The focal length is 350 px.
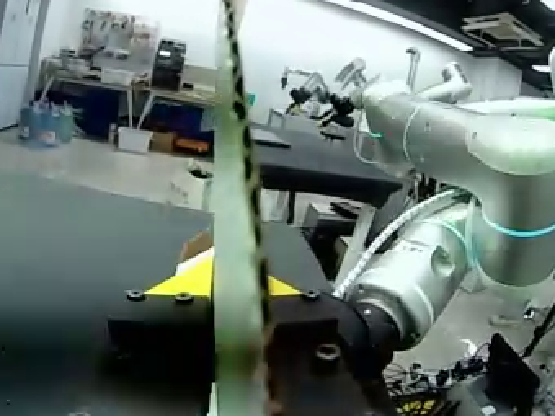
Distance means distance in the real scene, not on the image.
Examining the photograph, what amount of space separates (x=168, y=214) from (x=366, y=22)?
5.00 m

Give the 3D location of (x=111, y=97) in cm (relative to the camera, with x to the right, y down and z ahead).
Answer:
(-209.4, -136.3, 384.1)

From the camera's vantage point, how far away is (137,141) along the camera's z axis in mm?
3754

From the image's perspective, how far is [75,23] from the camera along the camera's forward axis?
12.025ft

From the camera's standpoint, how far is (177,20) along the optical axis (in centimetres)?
400.1

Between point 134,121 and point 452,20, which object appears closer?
point 134,121

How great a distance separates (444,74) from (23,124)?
385.6 cm

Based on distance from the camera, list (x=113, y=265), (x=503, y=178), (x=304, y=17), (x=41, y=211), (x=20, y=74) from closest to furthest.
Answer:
(x=503, y=178)
(x=113, y=265)
(x=41, y=211)
(x=20, y=74)
(x=304, y=17)

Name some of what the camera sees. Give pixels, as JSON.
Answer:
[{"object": "panel", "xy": [239, 80]}]

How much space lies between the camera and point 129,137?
371.6 cm

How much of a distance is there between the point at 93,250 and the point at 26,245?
0.10 meters

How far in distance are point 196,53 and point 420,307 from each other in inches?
181.06

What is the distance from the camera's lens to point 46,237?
44.1 cm

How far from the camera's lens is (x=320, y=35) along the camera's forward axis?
441.7cm

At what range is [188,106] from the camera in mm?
4195

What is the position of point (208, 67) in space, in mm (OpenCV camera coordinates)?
(-896, -1840, 4200)

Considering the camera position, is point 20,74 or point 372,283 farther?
point 20,74

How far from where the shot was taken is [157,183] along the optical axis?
299.4cm
